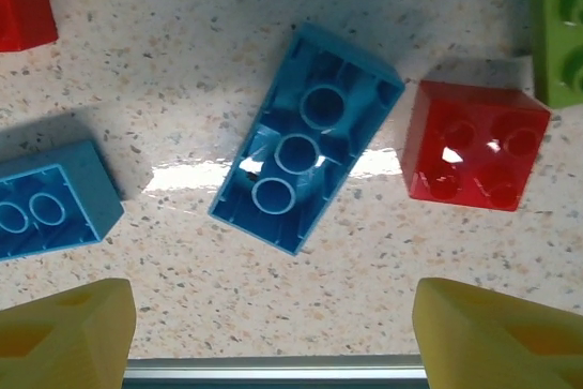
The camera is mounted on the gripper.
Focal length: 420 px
1. What distance along the pointing axis separates the jaws from the upside-down blue brick located at (305, 139) (millimetres)? No need to be exact. Number only.
45
2. What side-to-side motion aligns the claw with the upside-down blue brick located at (305, 139) (millimetres)? No need to be exact. Number only. Positive means right.
10
3. Teleop check — nudging the hand 20 mm forward, would it still be short of the red square brick located at (474, 145)? Return a boolean.
True
